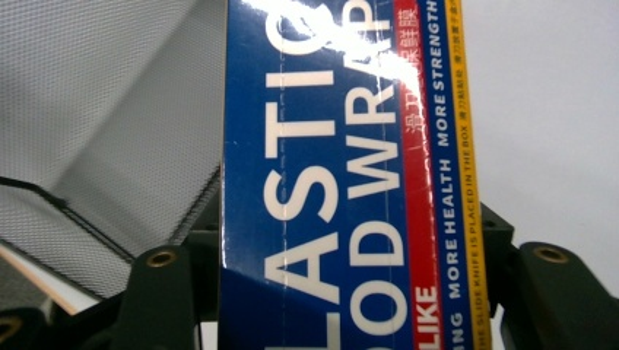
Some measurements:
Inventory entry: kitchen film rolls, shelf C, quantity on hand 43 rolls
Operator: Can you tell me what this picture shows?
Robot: A blue box of plastic food wrap with red and yellow stripes sits between dark gripper fingers, with a grey mesh container to the left and a pale surface to the right.
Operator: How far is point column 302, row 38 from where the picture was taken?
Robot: 7.4 centimetres
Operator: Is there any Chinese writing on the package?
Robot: Yes, there is.
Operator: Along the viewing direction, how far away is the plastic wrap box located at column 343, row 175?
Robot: 6.9 centimetres
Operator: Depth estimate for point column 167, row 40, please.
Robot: 33.5 centimetres
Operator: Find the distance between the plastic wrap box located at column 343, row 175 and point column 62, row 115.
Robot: 37.3 centimetres
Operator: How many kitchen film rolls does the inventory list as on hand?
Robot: 43 rolls
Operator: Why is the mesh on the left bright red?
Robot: It isn't red; the mesh is grey.
